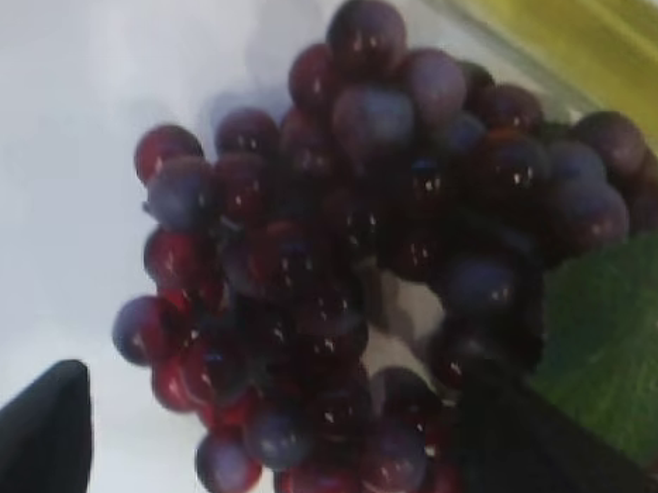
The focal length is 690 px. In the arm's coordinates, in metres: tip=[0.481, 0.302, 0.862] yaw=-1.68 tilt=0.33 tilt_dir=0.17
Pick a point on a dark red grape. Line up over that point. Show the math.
Dark red grape: pixel (344, 302)
Going straight down, the gripper lands at: (290, 339)
Error right in the picture ≈ 0.014 m
Error up in the picture ≈ 0.011 m
Picture right, in the arm's axes = (cos(yaw), sin(yaw)) = (cos(-1.68), sin(-1.68)) = (-0.109, -0.994)
Picture up, in the arm's axes = (-sin(yaw), cos(yaw)) = (0.994, -0.109)
Move = error right × picture right + error up × picture up = 0.014 × (-0.109, -0.994) + 0.011 × (0.994, -0.109) = (0.009, -0.015) m
Goal = tip + move = (0.481, 0.302) + (0.009, -0.015) = (0.490, 0.287) m
Length of the move = √(0.009² + (-0.015)²) = 0.017 m
Lined up to begin with (within 0.02 m)? 0.017 < 0.02, so yes
